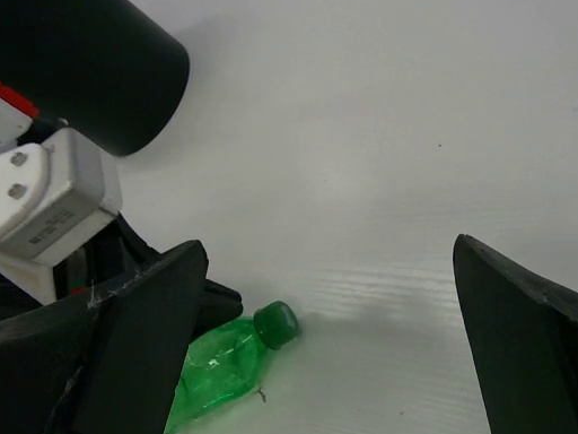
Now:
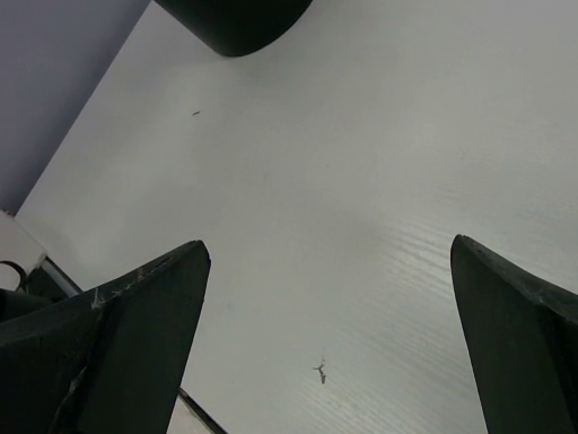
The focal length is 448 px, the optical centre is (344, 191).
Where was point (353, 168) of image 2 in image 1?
[248, 217]
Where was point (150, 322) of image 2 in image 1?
on the gripper
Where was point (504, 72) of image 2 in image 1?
[342, 106]
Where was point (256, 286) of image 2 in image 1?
hidden
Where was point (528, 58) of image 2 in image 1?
[356, 90]
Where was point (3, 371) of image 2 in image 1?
on the gripper
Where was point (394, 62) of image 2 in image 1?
[260, 122]
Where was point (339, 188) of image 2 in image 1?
[240, 236]
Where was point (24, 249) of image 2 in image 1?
out of view
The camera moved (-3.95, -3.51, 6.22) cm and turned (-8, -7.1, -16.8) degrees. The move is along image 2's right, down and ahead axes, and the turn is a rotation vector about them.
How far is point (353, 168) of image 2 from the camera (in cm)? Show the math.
Same point in image 1: (248, 217)
Lens distortion: small
Without the rotation = (248, 217) rotated by (8, 7.1, 16.8) degrees = (310, 135)
Shift in x = 310 - 353 = -43 px
Pixels from centre = 310 - 344 = -34 px
Depth = (focal length · move right - pixels from centre · move ahead) / shift = (448 · (-3.95) - (-34) · 6.22) / (-43) = (-1769.6 - (-211.48)) / (-43) = -1558.12 / (-43) = 36.2 cm
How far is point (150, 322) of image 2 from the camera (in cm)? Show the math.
Same point in image 1: it moves with the camera, so can't triangulate
Depth by eye ≈ 10.6 cm
